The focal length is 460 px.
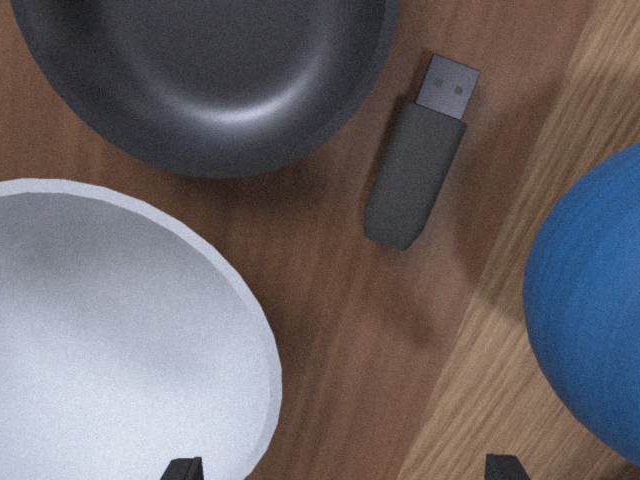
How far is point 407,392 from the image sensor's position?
0.145 metres

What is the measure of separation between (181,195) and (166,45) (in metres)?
0.038

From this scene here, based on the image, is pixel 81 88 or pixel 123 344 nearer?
pixel 81 88

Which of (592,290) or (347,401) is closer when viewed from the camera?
(592,290)

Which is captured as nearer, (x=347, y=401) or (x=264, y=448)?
(x=264, y=448)

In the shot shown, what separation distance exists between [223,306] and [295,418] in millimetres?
48

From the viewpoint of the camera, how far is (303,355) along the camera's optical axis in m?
0.143

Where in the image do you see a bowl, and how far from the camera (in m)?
(88, 339), 0.141 m

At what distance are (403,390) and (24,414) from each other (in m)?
0.113

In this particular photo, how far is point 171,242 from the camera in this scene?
0.122 meters

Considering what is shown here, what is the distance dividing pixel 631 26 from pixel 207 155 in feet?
0.348

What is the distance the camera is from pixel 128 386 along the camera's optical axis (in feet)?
0.479

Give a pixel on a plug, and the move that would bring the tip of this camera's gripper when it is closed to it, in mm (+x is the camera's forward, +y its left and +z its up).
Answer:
[419, 154], offset (8, -19, 71)

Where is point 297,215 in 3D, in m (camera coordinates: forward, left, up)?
(0.128, 0.006, 0.007)

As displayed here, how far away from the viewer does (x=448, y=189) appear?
12.3 cm

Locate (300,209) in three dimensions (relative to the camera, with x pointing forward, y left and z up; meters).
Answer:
(0.128, 0.005, 0.008)

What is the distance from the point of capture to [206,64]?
0.113 metres

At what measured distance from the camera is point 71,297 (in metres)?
0.137

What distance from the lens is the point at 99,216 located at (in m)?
0.120
